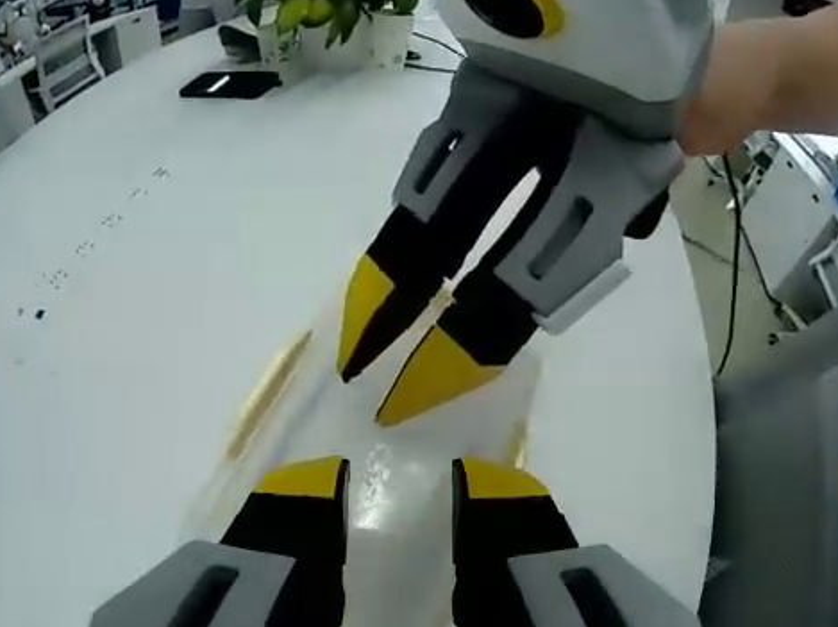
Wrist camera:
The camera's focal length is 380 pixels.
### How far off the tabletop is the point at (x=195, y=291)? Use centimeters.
0

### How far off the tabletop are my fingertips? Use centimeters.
9

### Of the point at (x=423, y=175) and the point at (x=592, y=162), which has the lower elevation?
point at (x=423, y=175)

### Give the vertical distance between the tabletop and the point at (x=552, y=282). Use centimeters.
15

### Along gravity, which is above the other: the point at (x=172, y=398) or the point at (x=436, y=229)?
point at (x=436, y=229)

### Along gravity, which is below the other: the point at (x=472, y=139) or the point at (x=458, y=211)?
point at (x=458, y=211)

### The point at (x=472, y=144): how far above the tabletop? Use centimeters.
16

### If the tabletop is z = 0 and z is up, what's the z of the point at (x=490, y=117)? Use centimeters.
17

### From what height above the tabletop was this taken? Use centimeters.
22

